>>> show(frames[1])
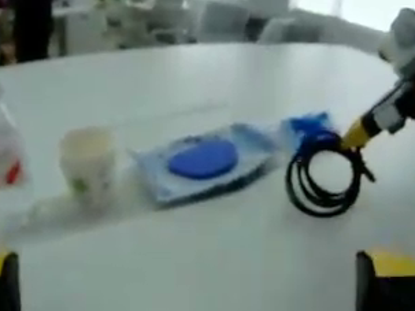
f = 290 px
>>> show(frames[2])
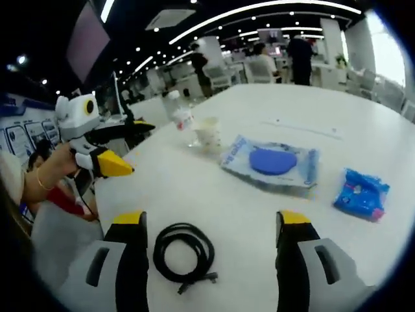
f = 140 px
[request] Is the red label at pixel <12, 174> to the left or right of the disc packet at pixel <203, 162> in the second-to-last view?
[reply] left
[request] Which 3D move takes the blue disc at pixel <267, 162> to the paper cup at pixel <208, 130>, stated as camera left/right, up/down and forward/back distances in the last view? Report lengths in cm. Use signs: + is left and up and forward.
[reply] 12.1, 7.3, 5.2
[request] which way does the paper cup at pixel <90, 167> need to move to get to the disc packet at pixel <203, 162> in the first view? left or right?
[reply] right
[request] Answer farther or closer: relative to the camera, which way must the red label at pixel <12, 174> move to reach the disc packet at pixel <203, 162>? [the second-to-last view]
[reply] farther
